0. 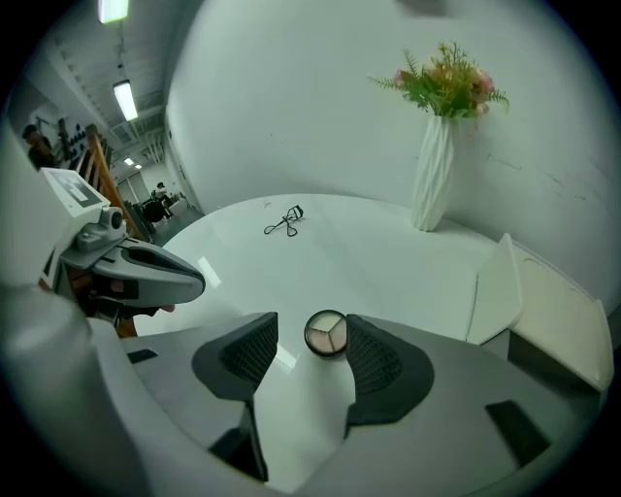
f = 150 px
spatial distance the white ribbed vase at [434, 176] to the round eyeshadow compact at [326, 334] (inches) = 10.9
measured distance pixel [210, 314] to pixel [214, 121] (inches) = 42.3
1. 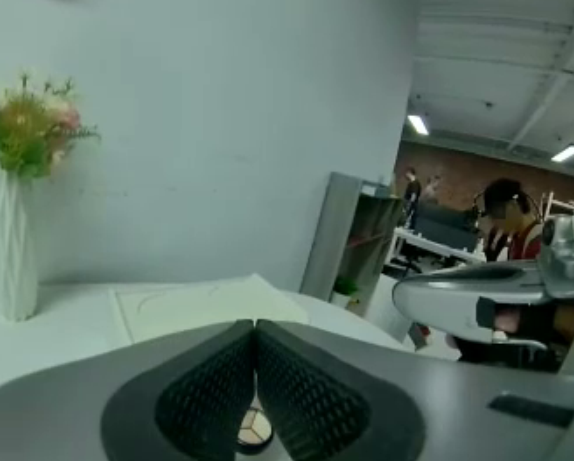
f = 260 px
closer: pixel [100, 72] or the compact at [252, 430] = compact at [252, 430]
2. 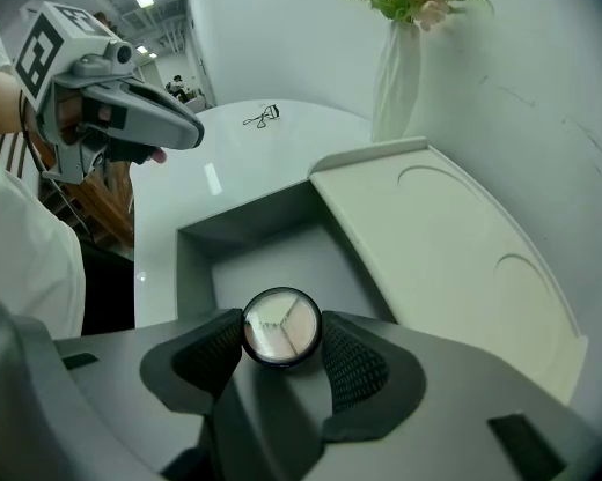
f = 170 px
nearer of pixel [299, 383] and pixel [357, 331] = pixel [357, 331]
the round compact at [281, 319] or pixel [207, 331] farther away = round compact at [281, 319]
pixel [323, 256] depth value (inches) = 6.4
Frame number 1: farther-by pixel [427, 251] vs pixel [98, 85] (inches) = 147.6
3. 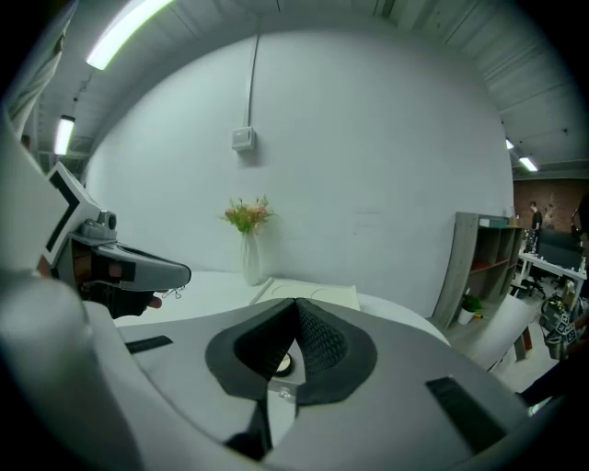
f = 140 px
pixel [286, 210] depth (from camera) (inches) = 21.2
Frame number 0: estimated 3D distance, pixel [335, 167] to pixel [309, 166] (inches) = 4.0
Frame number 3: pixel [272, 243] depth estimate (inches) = 22.2
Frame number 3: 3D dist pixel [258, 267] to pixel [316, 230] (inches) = 10.4
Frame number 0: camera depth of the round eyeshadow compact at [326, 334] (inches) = 4.9
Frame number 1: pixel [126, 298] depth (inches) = 12.0
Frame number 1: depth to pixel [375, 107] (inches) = 47.5
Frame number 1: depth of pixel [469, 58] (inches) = 86.4
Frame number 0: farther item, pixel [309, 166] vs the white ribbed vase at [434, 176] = pixel [309, 166]
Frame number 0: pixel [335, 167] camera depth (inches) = 15.9
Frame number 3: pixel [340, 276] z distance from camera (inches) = 21.8
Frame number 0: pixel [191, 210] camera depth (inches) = 120.4
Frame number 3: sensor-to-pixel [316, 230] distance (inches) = 21.2
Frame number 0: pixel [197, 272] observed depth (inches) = 4.9
